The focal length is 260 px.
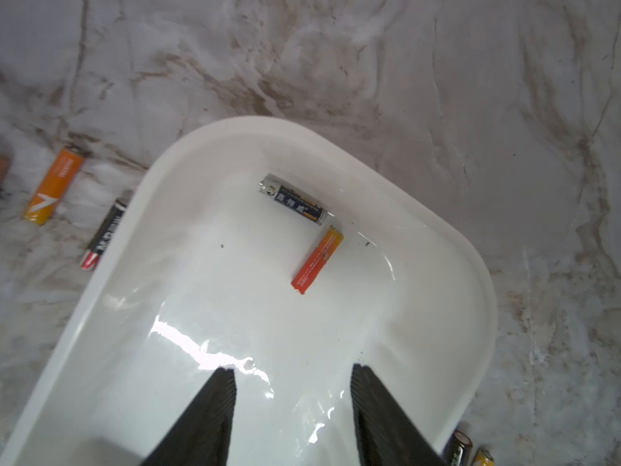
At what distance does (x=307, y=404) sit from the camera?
0.591 ft

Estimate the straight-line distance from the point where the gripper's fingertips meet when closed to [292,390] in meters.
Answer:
0.096

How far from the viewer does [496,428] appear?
0.706 ft

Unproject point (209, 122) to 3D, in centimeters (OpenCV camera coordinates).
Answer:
(-6.0, -6.1, 15.1)

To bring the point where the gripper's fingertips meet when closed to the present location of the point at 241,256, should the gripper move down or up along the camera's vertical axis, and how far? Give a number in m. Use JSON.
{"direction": "up", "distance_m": 0.036}

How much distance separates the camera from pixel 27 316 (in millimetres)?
145

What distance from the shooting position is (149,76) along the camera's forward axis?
0.142 m

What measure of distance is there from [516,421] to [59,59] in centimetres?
38.5

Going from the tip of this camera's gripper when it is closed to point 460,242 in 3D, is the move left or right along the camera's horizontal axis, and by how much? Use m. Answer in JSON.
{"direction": "right", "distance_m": 0.067}

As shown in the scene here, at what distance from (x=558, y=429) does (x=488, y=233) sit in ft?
0.554

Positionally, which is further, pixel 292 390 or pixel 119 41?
pixel 292 390

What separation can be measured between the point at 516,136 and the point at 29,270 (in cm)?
32.0

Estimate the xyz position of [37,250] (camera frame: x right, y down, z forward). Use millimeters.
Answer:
(-160, 10, 142)

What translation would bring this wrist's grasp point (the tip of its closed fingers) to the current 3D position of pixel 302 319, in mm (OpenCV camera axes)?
(0, 3, 77)

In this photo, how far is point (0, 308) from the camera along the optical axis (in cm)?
14.2

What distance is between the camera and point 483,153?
0.185 metres

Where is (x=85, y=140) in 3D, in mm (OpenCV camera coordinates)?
(-128, -49, 140)

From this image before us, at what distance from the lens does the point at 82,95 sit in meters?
0.137

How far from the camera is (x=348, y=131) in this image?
0.547 ft

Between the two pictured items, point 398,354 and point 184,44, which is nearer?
point 184,44

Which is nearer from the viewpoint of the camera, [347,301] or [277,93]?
[277,93]

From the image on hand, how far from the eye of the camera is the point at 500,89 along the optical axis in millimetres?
182

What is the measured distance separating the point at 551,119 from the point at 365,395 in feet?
0.727

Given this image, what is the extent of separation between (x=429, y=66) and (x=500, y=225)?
11.3cm

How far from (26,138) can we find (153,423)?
17.6cm
